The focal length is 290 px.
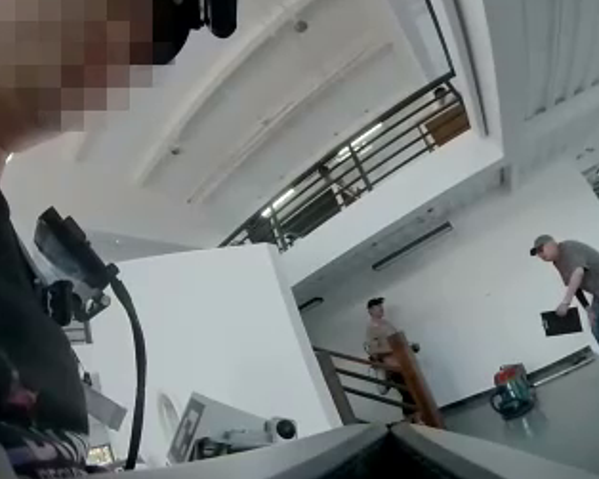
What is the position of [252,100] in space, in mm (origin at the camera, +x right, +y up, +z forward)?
(-943, 2566, 5413)

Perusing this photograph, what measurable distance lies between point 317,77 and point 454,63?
4009 millimetres

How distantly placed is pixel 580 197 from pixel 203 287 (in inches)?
168.60

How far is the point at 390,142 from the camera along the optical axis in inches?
132.26

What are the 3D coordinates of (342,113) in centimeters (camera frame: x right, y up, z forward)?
(79.1, 266.1, 595.6)

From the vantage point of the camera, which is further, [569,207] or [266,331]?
[569,207]

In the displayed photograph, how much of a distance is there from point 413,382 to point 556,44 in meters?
3.36

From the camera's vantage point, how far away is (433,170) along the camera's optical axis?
9.147ft

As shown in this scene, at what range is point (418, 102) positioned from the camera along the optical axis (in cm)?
340.6

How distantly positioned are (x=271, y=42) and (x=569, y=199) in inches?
198.93

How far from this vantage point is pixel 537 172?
3004 mm

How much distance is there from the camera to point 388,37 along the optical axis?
185.29 inches

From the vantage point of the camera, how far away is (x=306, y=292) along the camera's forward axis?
4162mm

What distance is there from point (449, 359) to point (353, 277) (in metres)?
1.84

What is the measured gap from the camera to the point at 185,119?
5183 millimetres

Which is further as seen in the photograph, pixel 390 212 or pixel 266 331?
pixel 390 212

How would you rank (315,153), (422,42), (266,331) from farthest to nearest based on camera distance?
(315,153) > (422,42) > (266,331)

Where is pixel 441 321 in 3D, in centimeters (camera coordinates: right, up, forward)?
(184.4, -107.1, 336.0)

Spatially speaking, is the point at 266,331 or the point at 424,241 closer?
the point at 266,331

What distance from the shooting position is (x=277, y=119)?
571.5cm

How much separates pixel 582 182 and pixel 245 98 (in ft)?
18.42

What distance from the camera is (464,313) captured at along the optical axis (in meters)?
3.20

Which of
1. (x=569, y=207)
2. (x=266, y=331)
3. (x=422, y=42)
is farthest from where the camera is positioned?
(x=422, y=42)
